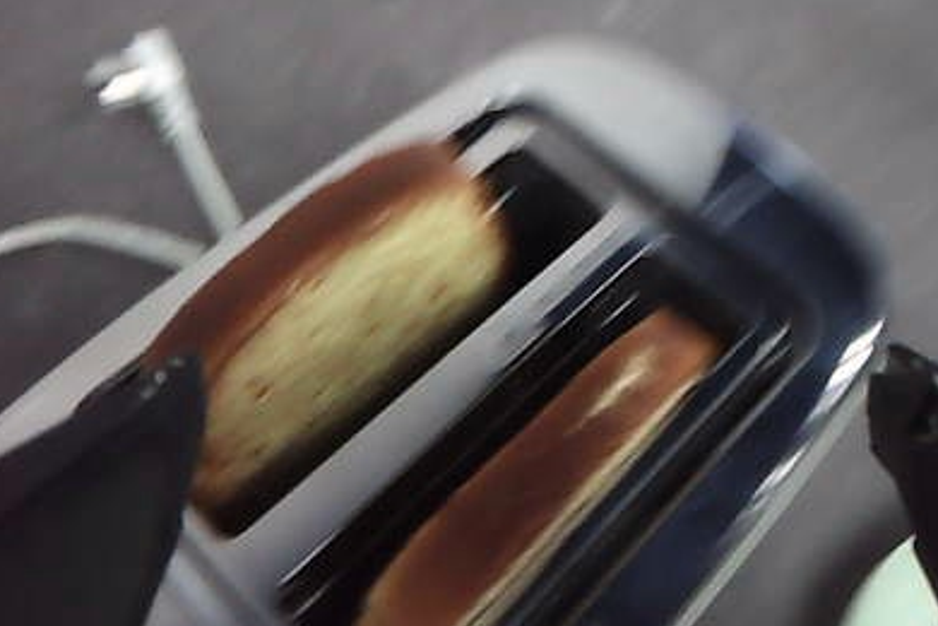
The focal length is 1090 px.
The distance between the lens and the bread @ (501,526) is 253 mm.
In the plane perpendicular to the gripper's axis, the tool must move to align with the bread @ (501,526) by 9 mm left and 95 mm down.
